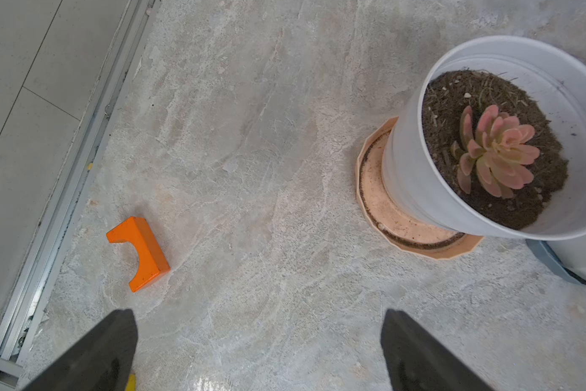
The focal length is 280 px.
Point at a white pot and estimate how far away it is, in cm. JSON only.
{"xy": [579, 105], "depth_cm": 19.8}
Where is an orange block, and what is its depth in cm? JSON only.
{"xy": [133, 232], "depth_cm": 26.7}
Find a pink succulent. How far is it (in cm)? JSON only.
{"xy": [497, 151], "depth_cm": 19.8}
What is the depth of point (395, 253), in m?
0.282
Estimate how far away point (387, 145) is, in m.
0.255
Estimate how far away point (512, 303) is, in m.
0.266
